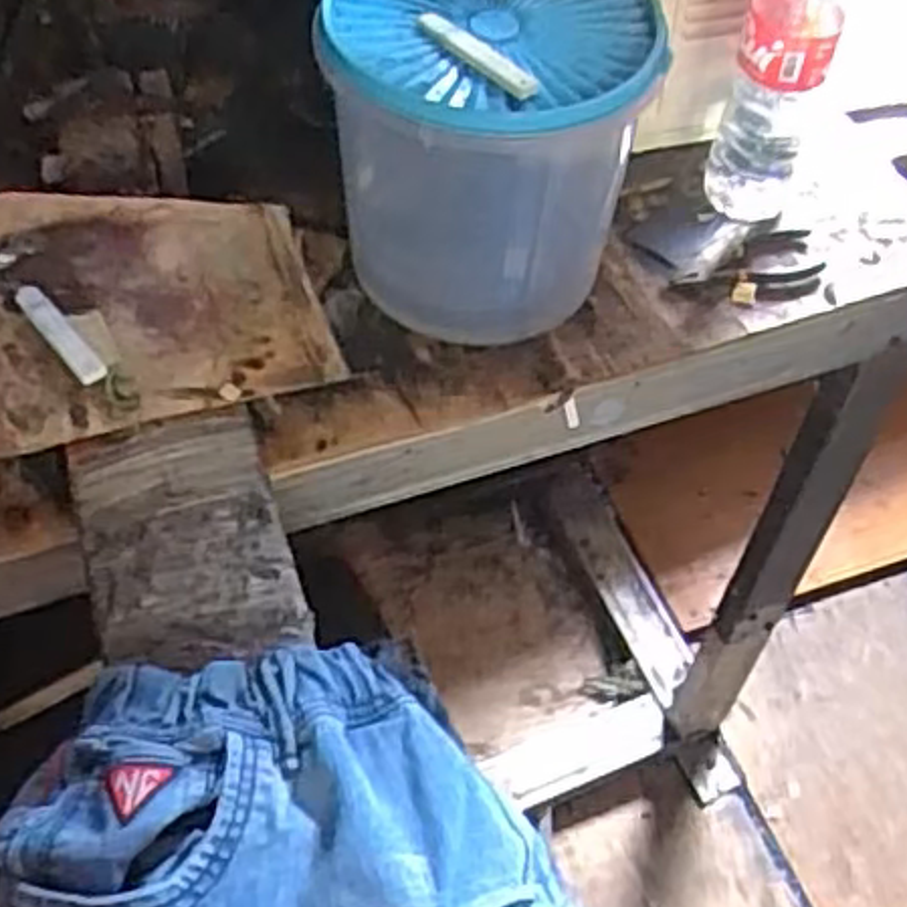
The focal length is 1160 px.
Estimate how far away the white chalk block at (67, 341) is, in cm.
63.0
